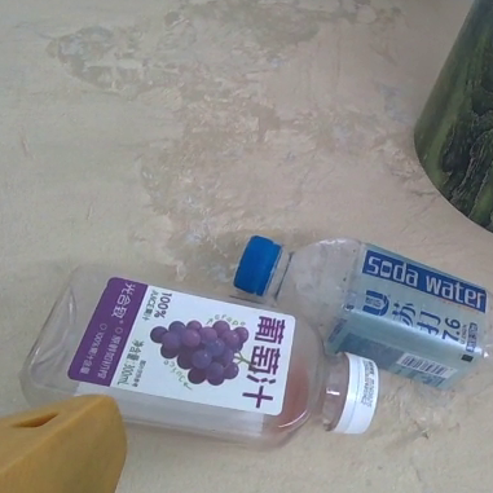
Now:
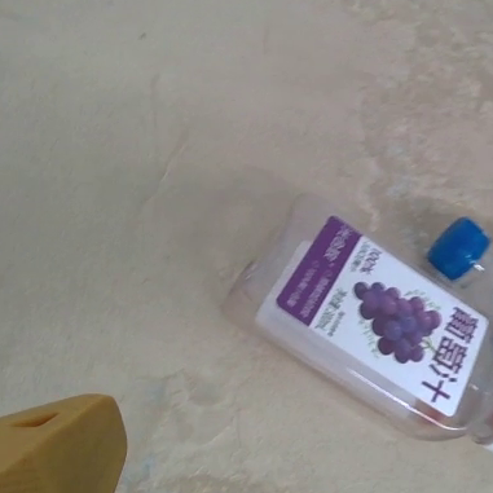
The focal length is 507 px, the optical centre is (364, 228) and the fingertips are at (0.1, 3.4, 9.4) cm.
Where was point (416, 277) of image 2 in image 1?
[213, 304]
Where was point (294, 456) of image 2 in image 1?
out of view
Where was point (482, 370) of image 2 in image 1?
[299, 363]
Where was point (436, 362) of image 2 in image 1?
[252, 372]
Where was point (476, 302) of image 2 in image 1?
[282, 305]
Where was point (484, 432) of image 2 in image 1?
[329, 418]
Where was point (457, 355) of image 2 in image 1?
[271, 357]
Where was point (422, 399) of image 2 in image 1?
[247, 409]
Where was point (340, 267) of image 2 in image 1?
[132, 320]
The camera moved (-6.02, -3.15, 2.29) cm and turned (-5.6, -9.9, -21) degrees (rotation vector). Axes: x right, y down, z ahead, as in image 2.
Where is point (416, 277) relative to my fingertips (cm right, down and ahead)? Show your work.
In image 1: (213, 304)
Lens distortion: small
Without the rotation = (213, 304) rotated by (5.6, 9.9, 21) degrees = (296, 212)
Parallax in x = 296 - 416 = -120 px
Pixels from centre = 296 - 364 = -68 px
Depth = (focal length × move right - pixels from centre × move ahead) / parallax = (507 × (-6.02) - (-68) × 2.29) / (-120) = (-3052.14 - (-155.72)) / (-120) = -2896.42 / (-120) = 24.1 cm
Right of the camera = (x - centre x) × depth / focal length = (416 - 364) × 24.1 / 507 = 2.5 cm
Down from the camera = (y - centre y) × depth / focal length = (277 - 228) × 24.1 / 507 = 2.3 cm
From the fingertips = (right, down, depth) - fingertips = (2.5, 2.3, 24.1) - (0.1, 3.4, 9.4) = (2.4, -1.1, 14.7) cm
Would closing now pinch that exact spot? no
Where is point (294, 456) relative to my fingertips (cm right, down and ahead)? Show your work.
In image 1: out of view, so can't triangulate
Estimated depth ≈ 22.6 cm
Right of the camera = (x - centre x) × depth / focal length = (294 - 364) × 22.6 / 507 = -3.1 cm
Down from the camera = (y - centre y) × depth / focal length = (456 - 228) × 22.6 / 507 = 10.2 cm
From the fingertips = (right, down, depth) - fingertips = (-3.1, 10.2, 22.6) - (0.1, 3.4, 9.4) = (-3.2, 6.8, 13.2) cm
Would closing now pinch that exact spot? no
